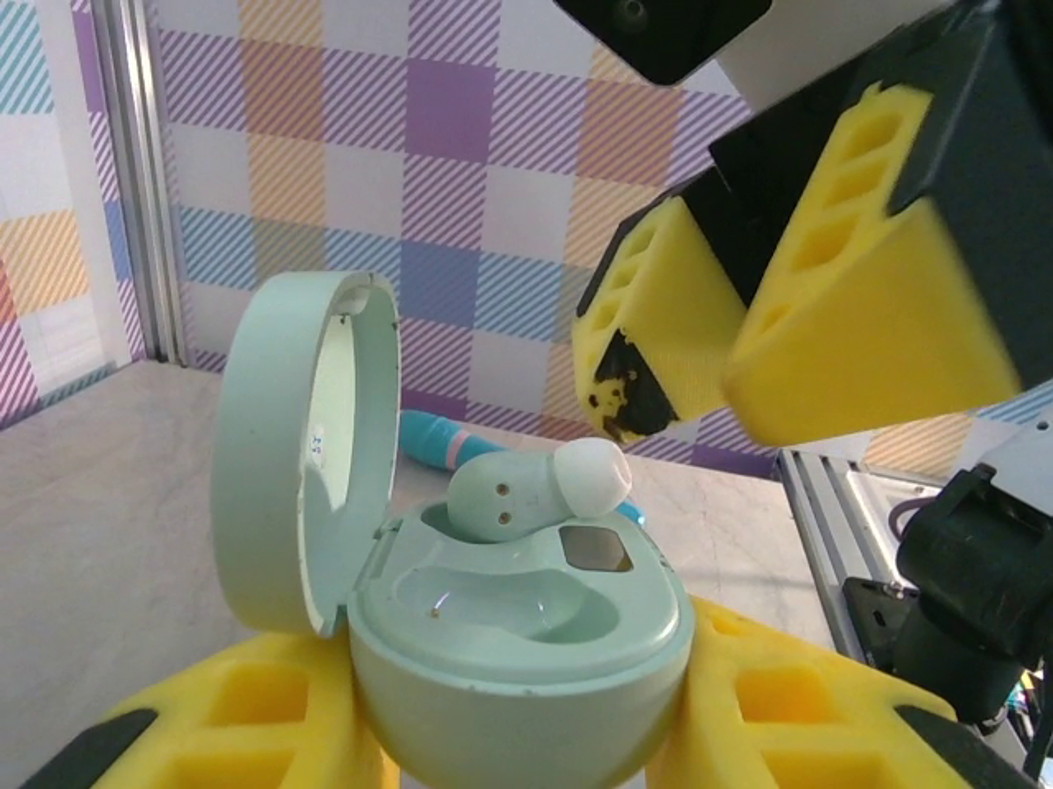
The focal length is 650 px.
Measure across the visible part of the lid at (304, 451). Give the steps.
Real size ≈ 3.5 cm
Edges: (292, 632), (316, 273)
Size in pixels = √((316 − 292)² + (632 − 273)²) = 360 px
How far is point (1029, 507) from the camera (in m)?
0.34
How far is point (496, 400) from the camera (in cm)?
75.1
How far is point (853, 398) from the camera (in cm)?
9.7
